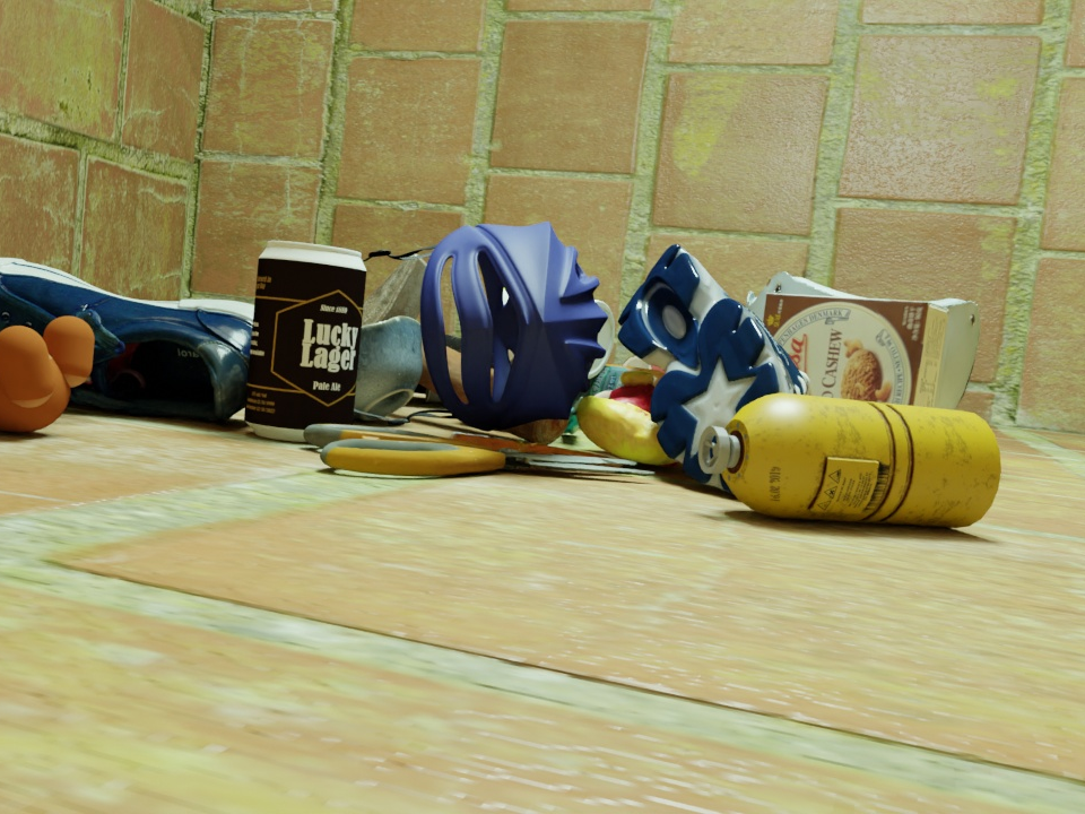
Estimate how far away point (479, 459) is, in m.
0.645
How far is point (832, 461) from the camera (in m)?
0.545
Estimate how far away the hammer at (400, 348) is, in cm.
91.8
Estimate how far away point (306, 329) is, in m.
0.664
